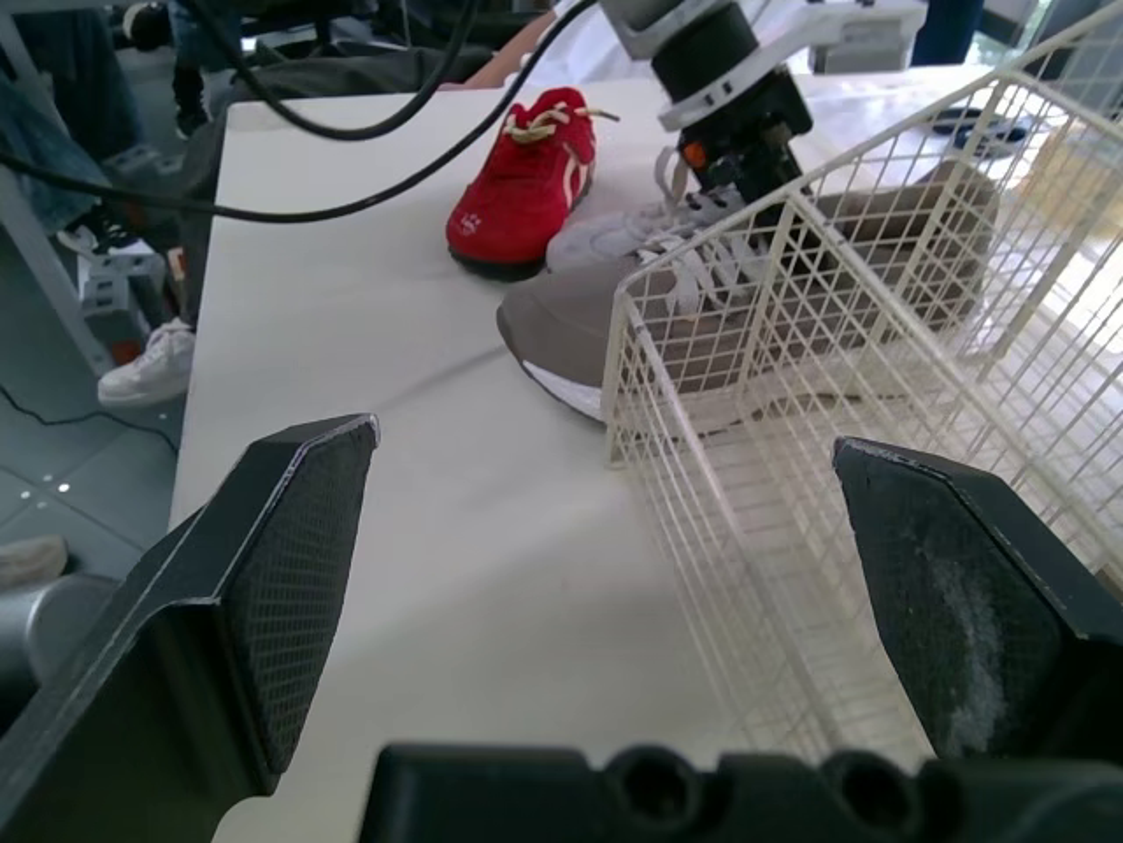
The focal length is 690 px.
object width the shoe seen at (536,174): 6.2 cm
